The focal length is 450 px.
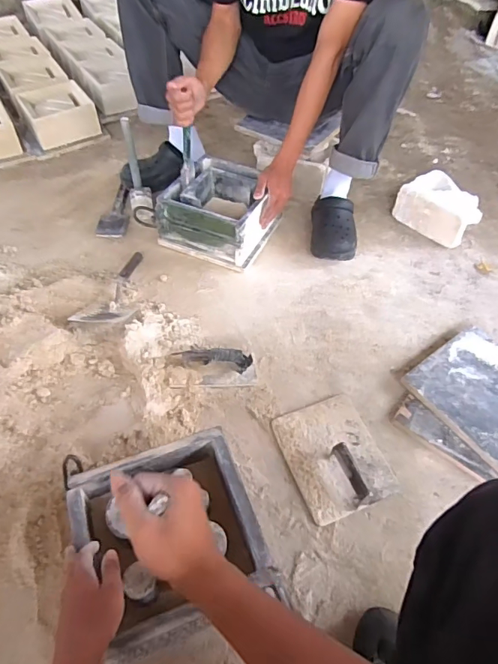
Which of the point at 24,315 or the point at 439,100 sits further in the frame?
the point at 439,100

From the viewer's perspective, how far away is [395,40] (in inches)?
32.30

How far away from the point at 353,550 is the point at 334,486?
103 millimetres

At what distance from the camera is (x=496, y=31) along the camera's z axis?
6.600 feet

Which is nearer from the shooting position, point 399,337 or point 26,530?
point 26,530

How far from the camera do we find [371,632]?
0.630 m

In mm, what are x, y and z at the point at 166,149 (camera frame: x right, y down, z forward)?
(-227, -505, 1244)

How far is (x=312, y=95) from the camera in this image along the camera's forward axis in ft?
3.198

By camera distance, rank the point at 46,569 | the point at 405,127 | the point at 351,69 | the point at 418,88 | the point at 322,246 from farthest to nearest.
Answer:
the point at 418,88 → the point at 405,127 → the point at 322,246 → the point at 351,69 → the point at 46,569

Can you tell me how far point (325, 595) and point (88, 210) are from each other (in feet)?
3.639

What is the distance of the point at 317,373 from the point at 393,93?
582mm

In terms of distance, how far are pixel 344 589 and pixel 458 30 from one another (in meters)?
2.473

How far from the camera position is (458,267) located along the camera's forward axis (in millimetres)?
1133

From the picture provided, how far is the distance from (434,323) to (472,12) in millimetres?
1880

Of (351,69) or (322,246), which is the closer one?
(351,69)

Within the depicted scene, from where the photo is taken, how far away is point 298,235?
1.156 metres

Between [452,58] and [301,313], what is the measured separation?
1.777 metres

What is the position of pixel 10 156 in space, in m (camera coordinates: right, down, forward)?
(-0.739, -0.544, 1.393)

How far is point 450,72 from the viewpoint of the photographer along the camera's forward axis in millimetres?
2001

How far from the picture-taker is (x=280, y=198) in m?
1.069

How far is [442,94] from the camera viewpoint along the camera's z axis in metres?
1.782

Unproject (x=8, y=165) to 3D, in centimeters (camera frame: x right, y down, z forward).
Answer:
(-75.0, -52.1, 140.5)

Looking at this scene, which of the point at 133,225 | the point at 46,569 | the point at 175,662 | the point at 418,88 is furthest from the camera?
the point at 418,88
